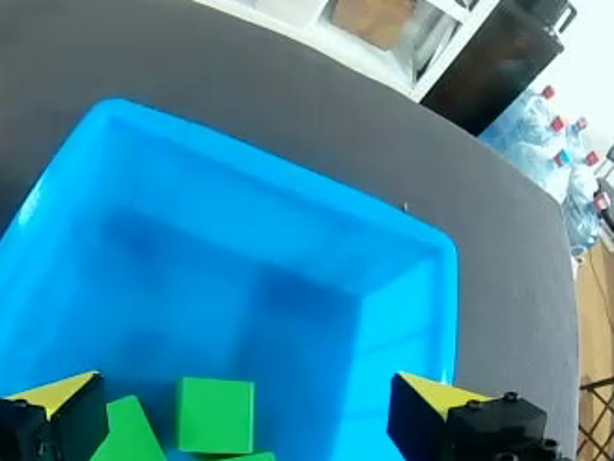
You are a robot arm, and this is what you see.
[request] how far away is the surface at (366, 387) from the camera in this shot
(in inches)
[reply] About 7.1 inches.
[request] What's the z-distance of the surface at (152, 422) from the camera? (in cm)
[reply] Around 15.3 centimetres.
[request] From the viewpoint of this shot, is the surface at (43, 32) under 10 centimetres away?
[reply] No.
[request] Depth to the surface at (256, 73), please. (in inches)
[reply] Close to 11.3 inches.
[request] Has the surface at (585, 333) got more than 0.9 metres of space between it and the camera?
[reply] Yes.
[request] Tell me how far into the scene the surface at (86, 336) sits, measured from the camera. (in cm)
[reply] Around 15.7 centimetres.
